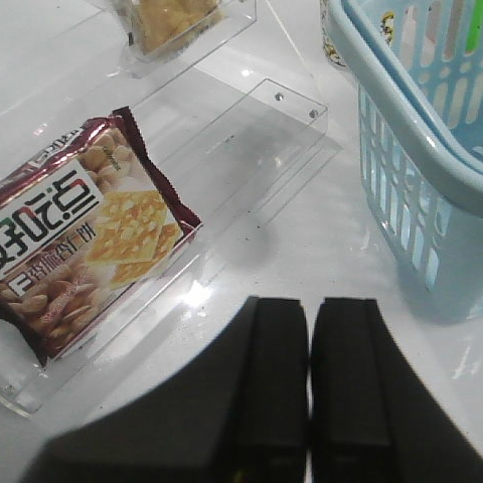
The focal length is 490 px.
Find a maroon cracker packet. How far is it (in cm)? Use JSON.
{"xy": [89, 218], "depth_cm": 32.6}
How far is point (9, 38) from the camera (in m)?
0.606
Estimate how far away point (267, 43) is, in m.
0.597
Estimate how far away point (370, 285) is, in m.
0.395
